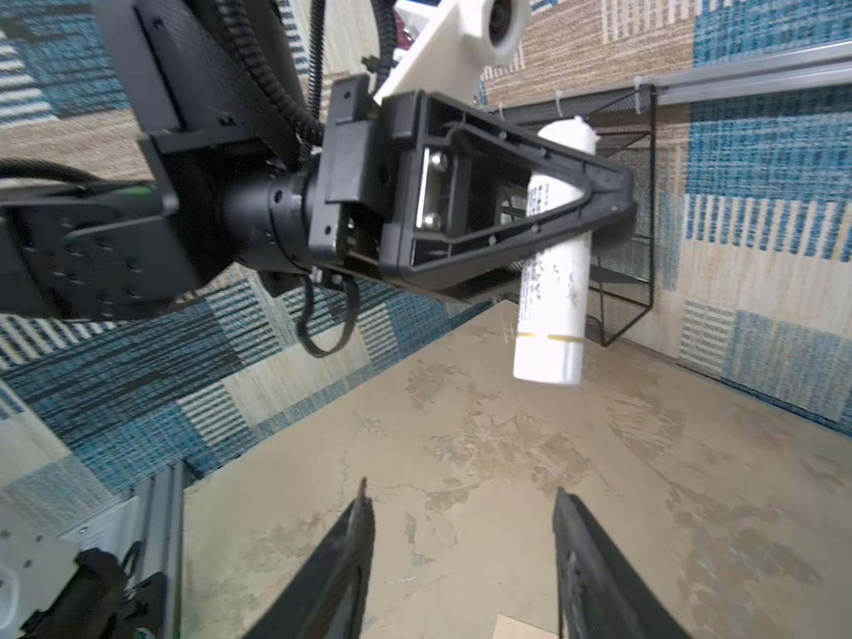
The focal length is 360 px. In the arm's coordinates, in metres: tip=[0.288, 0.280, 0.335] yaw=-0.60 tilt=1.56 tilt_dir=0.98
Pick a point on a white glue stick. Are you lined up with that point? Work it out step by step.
White glue stick: pixel (554, 276)
Going straight down, the gripper lands: below the image
Offset right in the image ≈ 0.040 m
Offset up in the image ≈ 0.057 m
Image right, in the arm's axes = (cos(yaw), sin(yaw)) = (cos(-0.60), sin(-0.60)) = (0.825, -0.565)
Image up, in the arm's axes = (-sin(yaw), cos(yaw)) = (0.565, 0.825)
Move = offset right · image right + offset up · image up = 0.040 · (0.825, -0.565) + 0.057 · (0.565, 0.825) = (0.065, 0.024) m
New position = tip + move = (0.288, 0.280) + (0.065, 0.024) = (0.353, 0.304) m
Distance to move = √(0.065² + 0.024²) = 0.069 m
Lined up (within 0.02 m)? 0.069 ≥ 0.02, so no
